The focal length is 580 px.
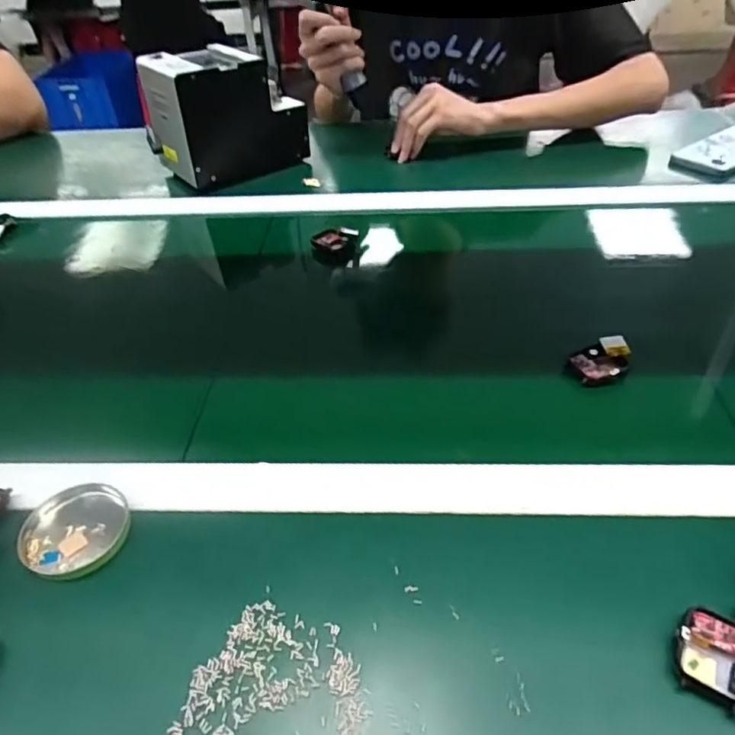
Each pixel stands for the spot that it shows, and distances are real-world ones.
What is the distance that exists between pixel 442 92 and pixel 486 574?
2.171 feet

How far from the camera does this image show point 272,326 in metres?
0.954

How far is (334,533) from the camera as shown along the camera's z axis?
37.3cm

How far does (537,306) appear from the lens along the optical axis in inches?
46.64

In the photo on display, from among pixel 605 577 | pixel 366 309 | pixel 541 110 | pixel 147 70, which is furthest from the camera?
pixel 366 309

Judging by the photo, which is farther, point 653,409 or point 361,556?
point 653,409

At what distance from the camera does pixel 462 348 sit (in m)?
1.175

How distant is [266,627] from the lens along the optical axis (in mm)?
329

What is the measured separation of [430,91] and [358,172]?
25.0 centimetres

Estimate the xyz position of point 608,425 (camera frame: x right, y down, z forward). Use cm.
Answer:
(18.8, 4.6, 45.6)

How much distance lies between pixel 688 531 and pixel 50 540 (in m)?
0.407

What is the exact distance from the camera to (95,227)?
816 millimetres

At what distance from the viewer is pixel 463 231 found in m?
1.137

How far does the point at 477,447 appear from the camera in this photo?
0.474 m

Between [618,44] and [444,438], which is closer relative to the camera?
[444,438]

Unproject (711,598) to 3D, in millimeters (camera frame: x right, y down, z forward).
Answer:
(195, 131, 329)

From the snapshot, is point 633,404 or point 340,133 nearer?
point 633,404

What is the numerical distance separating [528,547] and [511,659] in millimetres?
71

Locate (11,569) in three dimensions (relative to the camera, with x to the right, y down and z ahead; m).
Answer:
(-0.217, 0.123, 0.355)

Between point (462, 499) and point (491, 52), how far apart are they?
30.74 inches

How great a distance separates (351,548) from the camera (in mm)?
364

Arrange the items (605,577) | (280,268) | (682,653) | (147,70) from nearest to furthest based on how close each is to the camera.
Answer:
1. (682,653)
2. (605,577)
3. (147,70)
4. (280,268)

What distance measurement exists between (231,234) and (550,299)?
0.669 meters
